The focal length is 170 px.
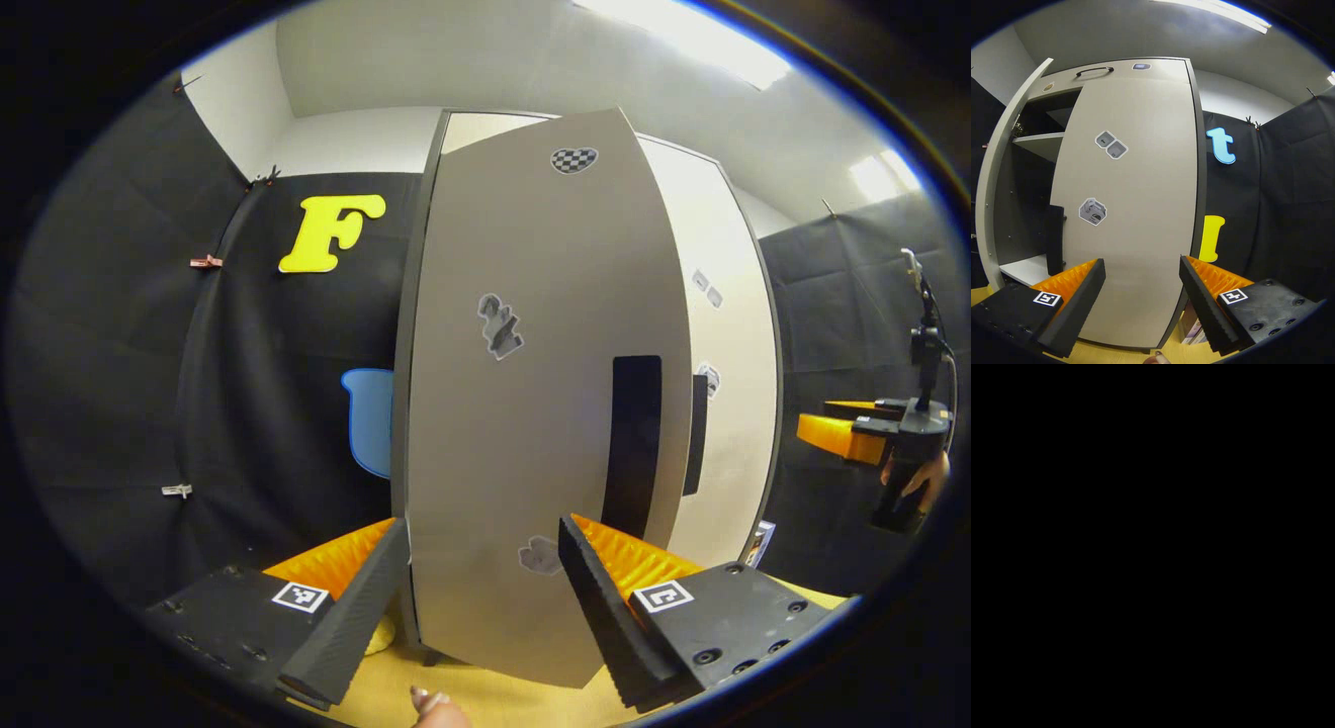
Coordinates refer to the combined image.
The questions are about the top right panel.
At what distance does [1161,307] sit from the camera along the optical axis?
0.631 ft

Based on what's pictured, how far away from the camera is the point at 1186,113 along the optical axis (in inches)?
10.34

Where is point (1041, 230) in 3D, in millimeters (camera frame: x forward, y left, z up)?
(471, 412, -204)

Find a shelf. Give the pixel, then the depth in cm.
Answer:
(1042, 144), 35.6 cm

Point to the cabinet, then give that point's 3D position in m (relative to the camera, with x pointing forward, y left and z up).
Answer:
(1097, 76), at (0.328, 0.140, 0.328)

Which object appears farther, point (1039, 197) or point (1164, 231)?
point (1039, 197)

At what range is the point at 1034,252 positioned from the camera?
416 mm

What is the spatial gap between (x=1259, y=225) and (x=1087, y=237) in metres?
0.975

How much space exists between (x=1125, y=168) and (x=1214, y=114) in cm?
105.0

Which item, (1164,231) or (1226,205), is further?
(1226,205)

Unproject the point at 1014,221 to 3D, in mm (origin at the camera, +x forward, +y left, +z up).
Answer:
(338, 415, -134)

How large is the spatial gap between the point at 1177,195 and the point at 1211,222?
2.222 feet

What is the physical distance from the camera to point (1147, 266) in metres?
0.208

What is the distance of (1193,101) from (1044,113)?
494mm

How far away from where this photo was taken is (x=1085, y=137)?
23.5 centimetres

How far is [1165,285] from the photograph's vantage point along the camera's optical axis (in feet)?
0.667

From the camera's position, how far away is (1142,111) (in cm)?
25.5

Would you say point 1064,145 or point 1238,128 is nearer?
point 1064,145

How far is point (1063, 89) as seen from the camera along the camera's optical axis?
32.3 centimetres
